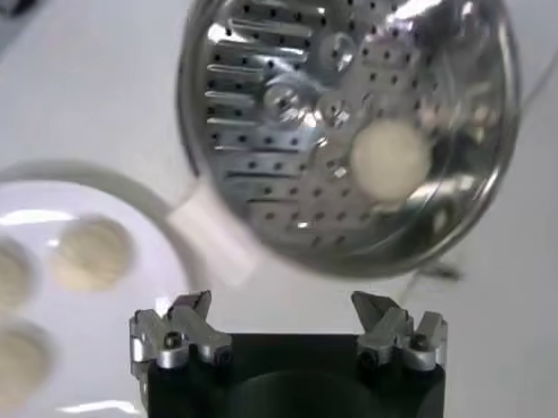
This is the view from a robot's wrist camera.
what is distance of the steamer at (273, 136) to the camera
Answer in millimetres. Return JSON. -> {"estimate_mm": 348}
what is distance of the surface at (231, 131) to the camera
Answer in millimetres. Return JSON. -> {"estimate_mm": 337}
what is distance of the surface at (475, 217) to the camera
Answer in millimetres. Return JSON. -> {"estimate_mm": 322}
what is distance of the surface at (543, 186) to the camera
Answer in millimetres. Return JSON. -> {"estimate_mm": 620}
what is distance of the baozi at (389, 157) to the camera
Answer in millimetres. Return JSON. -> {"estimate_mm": 348}
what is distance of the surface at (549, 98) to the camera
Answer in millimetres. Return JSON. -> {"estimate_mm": 617}
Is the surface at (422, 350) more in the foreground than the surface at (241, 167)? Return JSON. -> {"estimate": true}
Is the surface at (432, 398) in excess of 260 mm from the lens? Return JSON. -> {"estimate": false}
